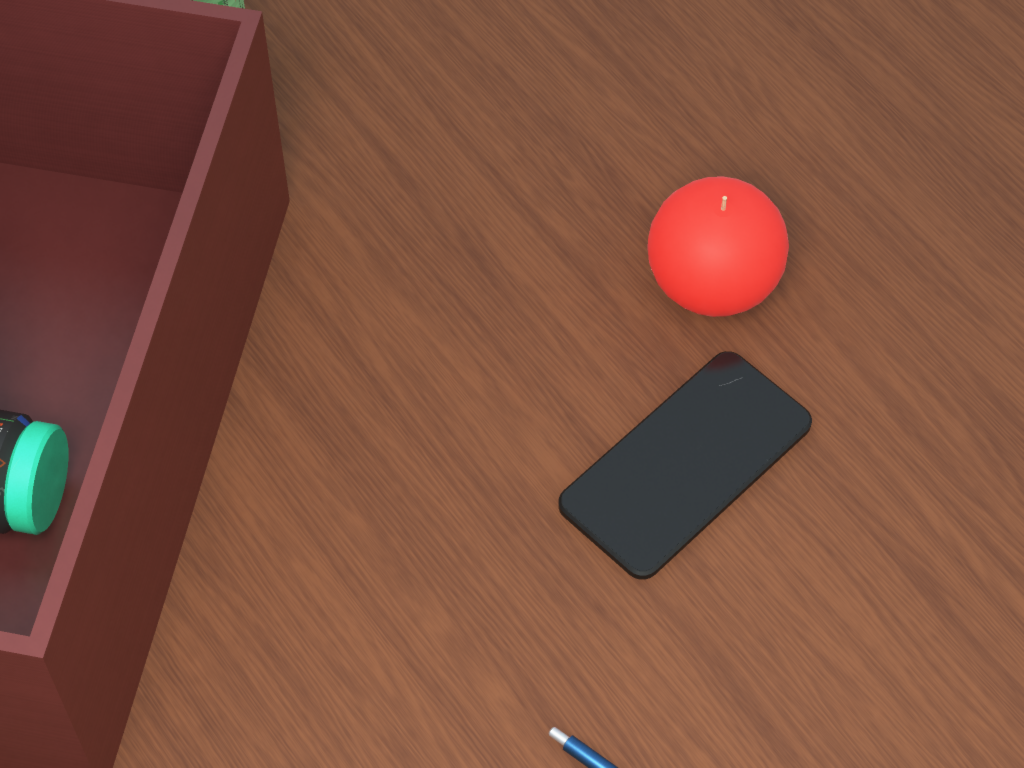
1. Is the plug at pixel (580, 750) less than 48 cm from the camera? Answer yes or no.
No.
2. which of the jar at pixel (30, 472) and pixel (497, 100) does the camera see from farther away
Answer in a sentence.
I'd go with pixel (497, 100).
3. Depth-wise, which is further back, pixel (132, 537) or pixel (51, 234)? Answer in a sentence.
Pixel (51, 234) is the more distant one.
